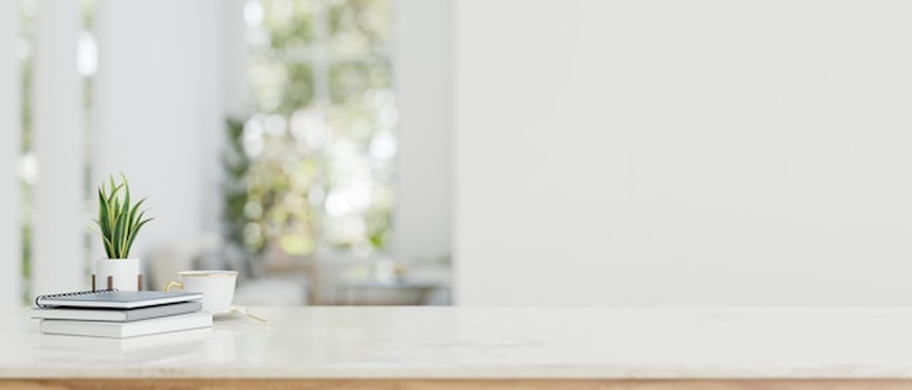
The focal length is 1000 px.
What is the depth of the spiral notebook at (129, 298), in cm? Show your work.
Edges: (34, 300), (202, 299)
True size ≈ 26.3 cm
Apparent size = √((202 - 34)² + (300 - 299)²) = 168 px
Distance from the camera = focal length · true size / apparent size = 1000 · 26.3 / 168 = 156.5 cm
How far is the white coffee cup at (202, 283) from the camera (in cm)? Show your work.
Edges: (165, 289), (234, 292)
True size ≈ 12.2 cm
Apparent size = √((234 - 165)² + (292 - 289)²) = 69 px
Distance from the camera = focal length · true size / apparent size = 1000 · 12.2 / 69 = 176.8 cm
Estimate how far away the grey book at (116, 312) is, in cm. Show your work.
Edges: (31, 317), (202, 309)
True size ≈ 26.4 cm
Apparent size = √((202 - 31)² + (317 - 309)²) = 171 px
Distance from the camera = focal length · true size / apparent size = 1000 · 26.4 / 171 = 154.4 cm
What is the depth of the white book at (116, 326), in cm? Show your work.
Edges: (40, 331), (213, 322)
True size ≈ 26.8 cm
Apparent size = √((213 - 40)² + (331 - 322)²) = 173 px
Distance from the camera = focal length · true size / apparent size = 1000 · 26.8 / 173 = 154.9 cm
